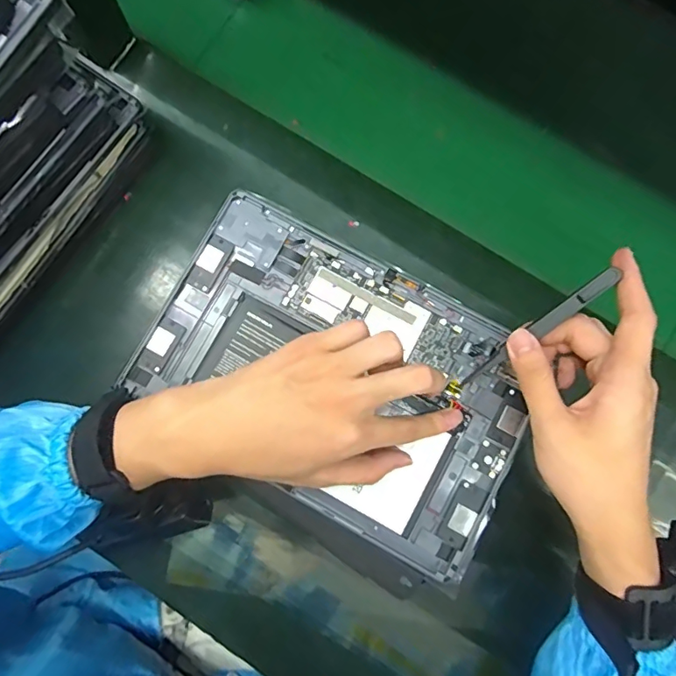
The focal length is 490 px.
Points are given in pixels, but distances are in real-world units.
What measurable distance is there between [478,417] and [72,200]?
1.177 ft

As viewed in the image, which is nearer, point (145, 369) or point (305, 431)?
point (305, 431)

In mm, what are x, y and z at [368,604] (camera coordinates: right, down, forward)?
(33, 291, 534)

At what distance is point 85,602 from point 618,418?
45.7cm

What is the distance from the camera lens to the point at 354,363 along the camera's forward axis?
0.27m

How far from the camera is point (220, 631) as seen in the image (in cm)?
39.7

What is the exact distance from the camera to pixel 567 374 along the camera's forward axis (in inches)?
12.64

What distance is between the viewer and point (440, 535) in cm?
31.8

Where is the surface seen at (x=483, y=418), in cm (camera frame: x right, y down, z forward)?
(9.8, 5.4, 32.7)

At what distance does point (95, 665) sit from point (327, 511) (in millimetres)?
183

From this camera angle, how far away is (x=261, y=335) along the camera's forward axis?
0.34 meters

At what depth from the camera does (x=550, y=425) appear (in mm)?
275

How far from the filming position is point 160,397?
0.29 meters

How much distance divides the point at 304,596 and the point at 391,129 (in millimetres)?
513

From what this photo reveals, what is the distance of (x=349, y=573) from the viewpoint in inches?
21.97

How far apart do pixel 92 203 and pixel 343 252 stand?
0.765ft

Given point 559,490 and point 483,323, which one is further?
point 483,323

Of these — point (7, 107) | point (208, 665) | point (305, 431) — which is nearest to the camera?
point (305, 431)

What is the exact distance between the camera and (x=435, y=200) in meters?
0.48

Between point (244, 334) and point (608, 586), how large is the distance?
26.5cm

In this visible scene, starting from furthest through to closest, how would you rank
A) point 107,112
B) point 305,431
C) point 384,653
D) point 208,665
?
point 384,653 > point 208,665 > point 107,112 > point 305,431

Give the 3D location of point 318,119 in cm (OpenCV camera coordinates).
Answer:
(-1.8, -20.4, 45.7)
